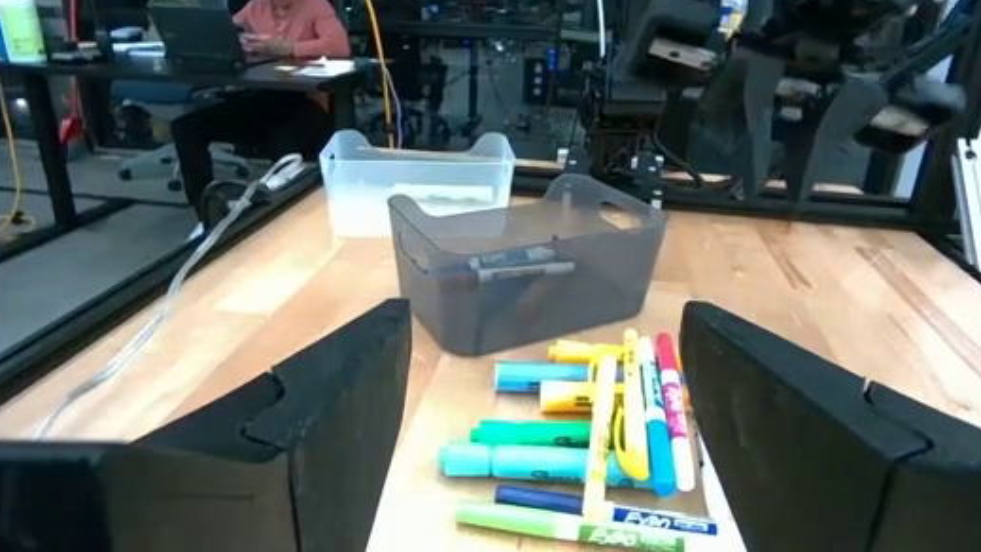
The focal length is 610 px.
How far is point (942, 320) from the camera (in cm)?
51.3
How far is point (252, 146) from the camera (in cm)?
260.6
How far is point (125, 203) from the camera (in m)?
3.042
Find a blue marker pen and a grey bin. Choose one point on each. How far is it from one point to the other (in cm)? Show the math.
Blue marker pen: pixel (530, 464), depth ≈ 31.3 cm
Grey bin: pixel (575, 241), depth ≈ 42.6 cm
Difference in the image plane ≈ 11.7 cm
Depth difference = 42.6 - 31.3 = 11.3 cm
Total distance = √(difference in the image plane² + depth difference²) = √(11.7² + 11.3²) = 16.3 cm
